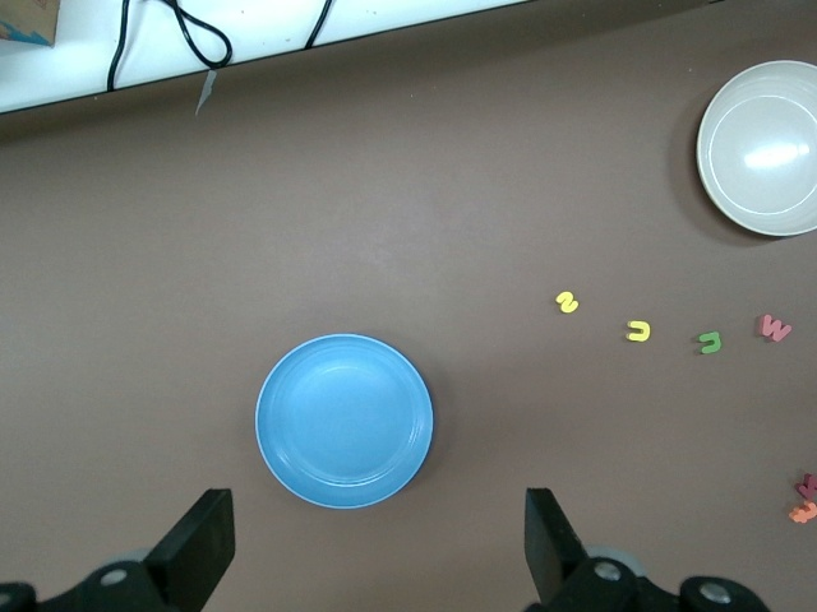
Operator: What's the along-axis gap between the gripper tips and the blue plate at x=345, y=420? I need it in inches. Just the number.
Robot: 16
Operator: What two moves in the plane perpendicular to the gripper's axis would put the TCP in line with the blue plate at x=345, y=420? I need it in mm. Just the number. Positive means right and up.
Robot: (-67, -97)
